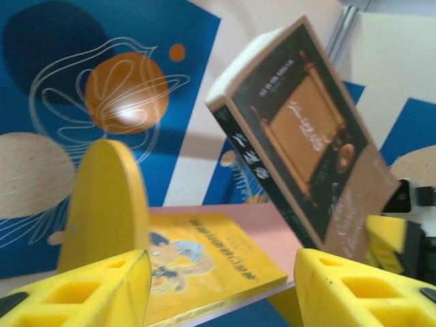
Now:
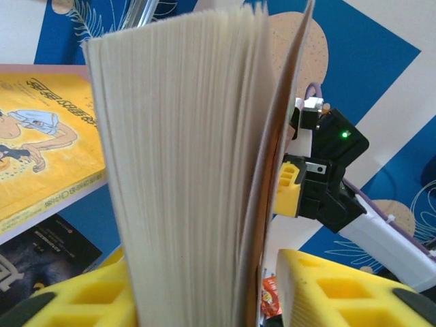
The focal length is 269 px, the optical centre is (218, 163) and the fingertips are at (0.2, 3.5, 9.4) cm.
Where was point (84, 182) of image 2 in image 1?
[209, 306]
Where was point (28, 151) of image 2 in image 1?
[176, 273]
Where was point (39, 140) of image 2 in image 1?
[185, 265]
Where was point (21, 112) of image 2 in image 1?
[180, 243]
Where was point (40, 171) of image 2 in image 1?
[179, 291]
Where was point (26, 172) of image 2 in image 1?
[170, 290]
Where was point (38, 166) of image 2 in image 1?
[179, 287]
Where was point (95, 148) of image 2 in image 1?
[224, 276]
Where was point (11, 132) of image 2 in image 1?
[170, 257]
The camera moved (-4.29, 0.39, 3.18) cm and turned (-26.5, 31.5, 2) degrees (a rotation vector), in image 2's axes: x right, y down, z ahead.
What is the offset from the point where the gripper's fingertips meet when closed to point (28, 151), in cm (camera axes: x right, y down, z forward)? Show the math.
In image 1: (176, 273)
Lens distortion: small, but the parallax is too slight for a reliable depth
Depth by eye ≈ 20.9 cm
Right of the camera ≈ -15.0 cm
Down from the camera ≈ -0.9 cm
From the fingertips = (right, down, depth) - fingertips = (-15.0, -0.9, 20.9) - (0.2, 3.5, 9.4) = (-15.2, -4.4, 11.5) cm
Is that point where the fingertips would close? no
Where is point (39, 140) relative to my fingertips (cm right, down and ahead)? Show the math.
In image 1: (185, 265)
Lens distortion: small, but the parallax is too slight for a reliable depth
Depth by eye ≈ 22.4 cm
Right of the camera ≈ -15.1 cm
Down from the camera ≈ -1.9 cm
From the fingertips = (right, down, depth) - fingertips = (-15.1, -1.9, 22.4) - (0.2, 3.5, 9.4) = (-15.3, -5.4, 13.0) cm
Is that point where the fingertips would close? no
